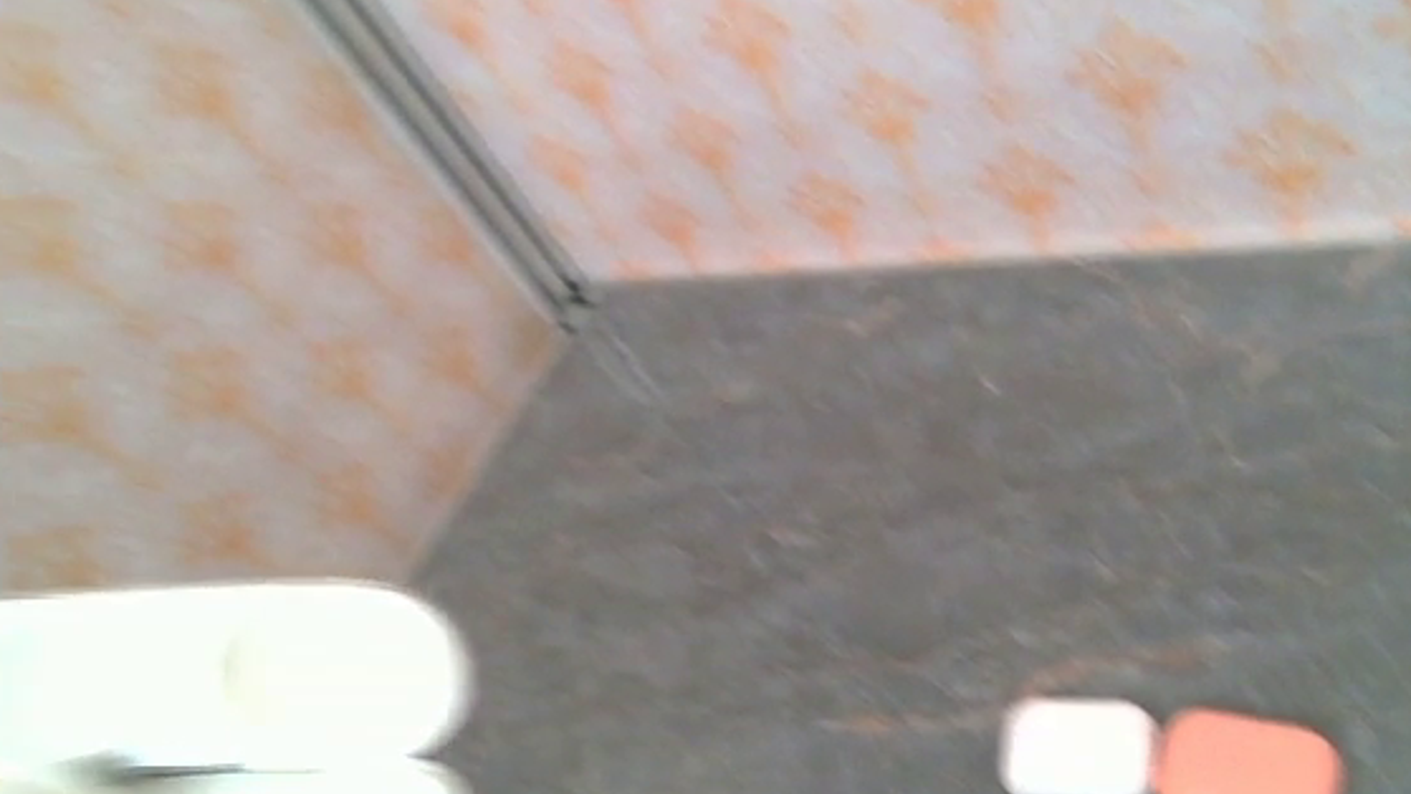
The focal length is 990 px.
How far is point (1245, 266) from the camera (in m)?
0.524
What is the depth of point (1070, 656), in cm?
43.5
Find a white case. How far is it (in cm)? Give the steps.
Pixel: (1078, 754)
Endpoints: (1000, 750), (1154, 759)
Apparent span = √((1154 - 1000)² + (759 - 750)²) = 154 px
Actual span ≈ 5.9 cm
Depth = focal length × actual span / apparent span = 990 × 5.9 / 154 = 37.9 cm
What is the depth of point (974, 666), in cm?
45.3
